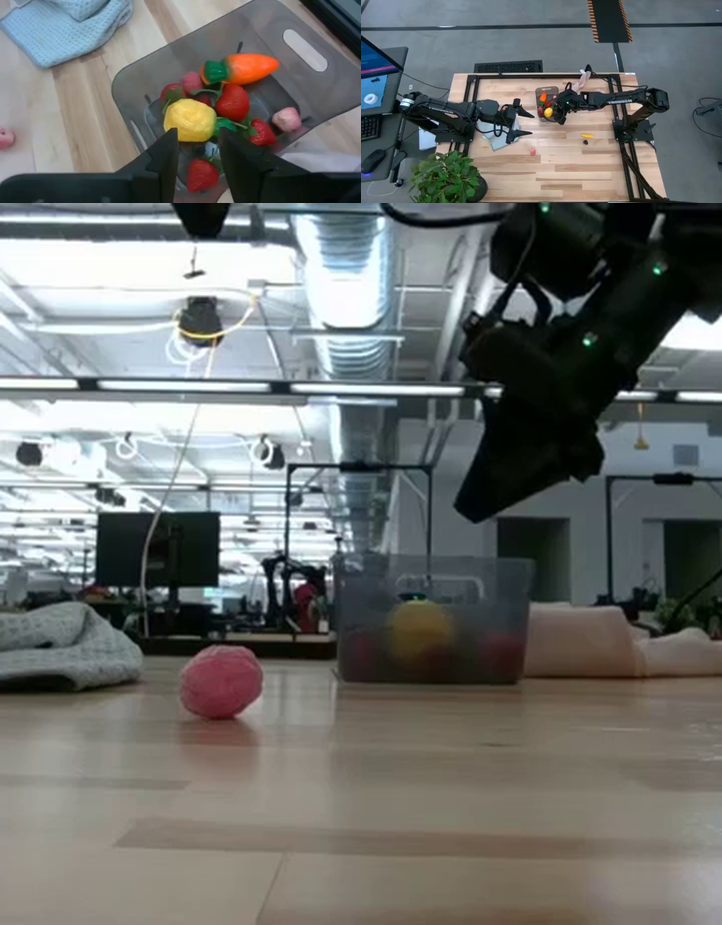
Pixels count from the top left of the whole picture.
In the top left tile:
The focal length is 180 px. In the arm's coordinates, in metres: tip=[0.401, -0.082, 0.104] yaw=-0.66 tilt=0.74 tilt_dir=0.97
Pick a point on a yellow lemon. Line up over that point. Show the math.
Yellow lemon: pixel (189, 120)
Where the gripper would land: (195, 155)
Gap right in the image ≈ -0.005 m
Gap up in the image ≈ 0.030 m
Image right, in the arm's axes = (cos(yaw), sin(yaw)) = (cos(-0.66), sin(-0.66)) = (0.790, -0.613)
Image up, in the arm's axes = (-sin(yaw), cos(yaw)) = (0.613, 0.790)
Move = gap right × image right + gap up × image up = -0.005 × (0.790, -0.613) + 0.030 × (0.613, 0.790) = (0.014, 0.027) m
Target = tip + move = (0.401, -0.082) + (0.014, 0.027) = (0.415, -0.055) m
Distance to move = √(0.014² + 0.027²) = 0.030 m
Lined up already (within 0.02 m)? 0.030 ≥ 0.02, so no
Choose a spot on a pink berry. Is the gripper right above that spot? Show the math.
Pink berry: pixel (286, 118)
Where the gripper would land: (195, 155)
Gap right in the image ≈ 0.104 m
Gap up in the image ≈ 0.038 m
Image right, in the arm's axes = (cos(yaw), sin(yaw)) = (cos(-0.66), sin(-0.66)) = (0.790, -0.613)
Image up, in the arm's axes = (-sin(yaw), cos(yaw)) = (0.613, 0.790)
Move = gap right × image right + gap up × image up = 0.104 × (0.790, -0.613) + 0.038 × (0.613, 0.790) = (0.105, -0.034) m
Target = tip + move = (0.401, -0.082) + (0.105, -0.034) = (0.506, -0.116) m
Distance to move = √(0.105² + (-0.034)²) = 0.110 m
Lined up (within 0.02 m)? 0.110 ≥ 0.02, so no
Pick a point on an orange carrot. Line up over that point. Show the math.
Orange carrot: pixel (243, 67)
Where the gripper would land: (195, 155)
Gap right in the image ≈ 0.058 m
Gap up in the image ≈ 0.096 m
Image right, in the arm's axes = (cos(yaw), sin(yaw)) = (cos(-0.66), sin(-0.66)) = (0.790, -0.613)
Image up, in the arm's axes = (-sin(yaw), cos(yaw)) = (0.613, 0.790)
Move = gap right × image right + gap up × image up = 0.058 × (0.790, -0.613) + 0.096 × (0.613, 0.790) = (0.105, 0.040) m
Target = tip + move = (0.401, -0.082) + (0.105, 0.040) = (0.506, -0.042) m
Distance to move = √(0.105² + 0.040²) = 0.112 m
Lined up already (within 0.02 m)? 0.112 ≥ 0.02, so no
